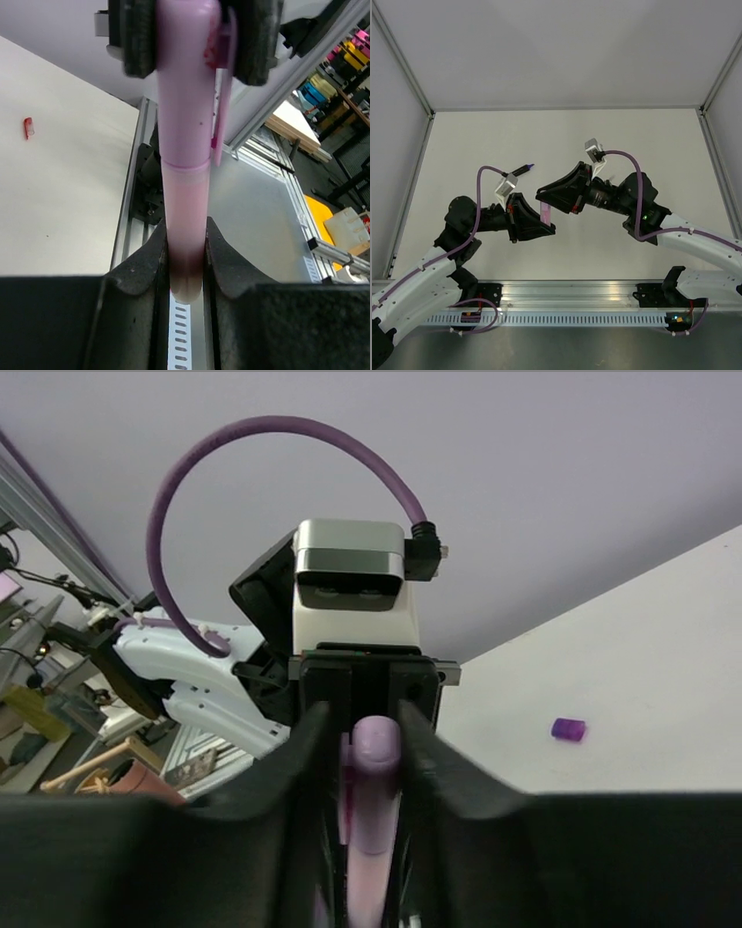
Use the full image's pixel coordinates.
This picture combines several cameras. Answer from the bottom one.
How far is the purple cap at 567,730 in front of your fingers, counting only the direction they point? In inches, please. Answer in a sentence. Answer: The fingertips would draw level with the purple cap at 567,730 after a forward move of 7.2 inches.
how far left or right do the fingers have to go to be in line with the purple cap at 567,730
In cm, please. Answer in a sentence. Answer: The side offset from the fingertips to the purple cap at 567,730 works out to 23.0 centimetres to the right.
